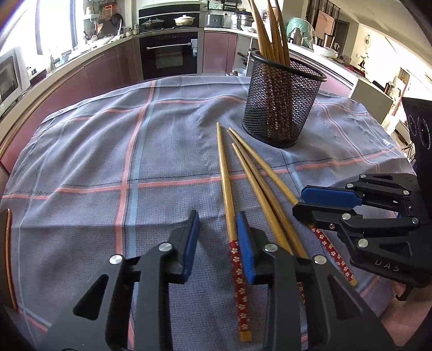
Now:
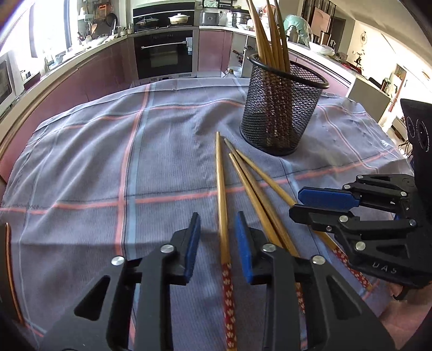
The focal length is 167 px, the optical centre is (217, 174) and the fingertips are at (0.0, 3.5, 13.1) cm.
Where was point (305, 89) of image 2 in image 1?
[304, 82]
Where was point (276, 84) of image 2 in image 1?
[276, 78]
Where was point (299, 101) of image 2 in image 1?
[299, 95]
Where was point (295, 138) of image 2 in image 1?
[295, 131]
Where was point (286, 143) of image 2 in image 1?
[287, 134]
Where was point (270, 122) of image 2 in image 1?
[271, 114]
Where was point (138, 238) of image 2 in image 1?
[139, 220]
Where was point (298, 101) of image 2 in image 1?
[299, 95]
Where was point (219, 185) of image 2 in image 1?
[221, 171]
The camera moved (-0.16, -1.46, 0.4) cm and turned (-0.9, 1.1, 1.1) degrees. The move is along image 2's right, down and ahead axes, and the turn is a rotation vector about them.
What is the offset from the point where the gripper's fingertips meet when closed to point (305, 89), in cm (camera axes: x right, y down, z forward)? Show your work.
Same point in image 1: (304, 82)
Lens distortion: too large to triangulate
Estimated depth ~ 12.0 cm
Right of the camera ~ 7.9 cm
Down from the camera ~ -7.6 cm
Offset = (right, down, depth) - fingertips = (7.9, -7.6, 12.0) - (0.0, 3.5, 13.1) = (7.9, -11.1, -1.1) cm
Would closing now pinch that exact spot? no
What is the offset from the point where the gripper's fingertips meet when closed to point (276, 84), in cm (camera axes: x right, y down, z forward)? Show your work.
Same point in image 1: (276, 78)
Lens distortion: too large to triangulate
Estimated depth ~ 12.8 cm
Right of the camera ~ 5.3 cm
Down from the camera ~ -8.1 cm
Offset = (right, down, depth) - fingertips = (5.3, -8.1, 12.8) - (0.0, 3.5, 13.1) = (5.3, -11.6, -0.3) cm
Would closing now pinch that exact spot? no
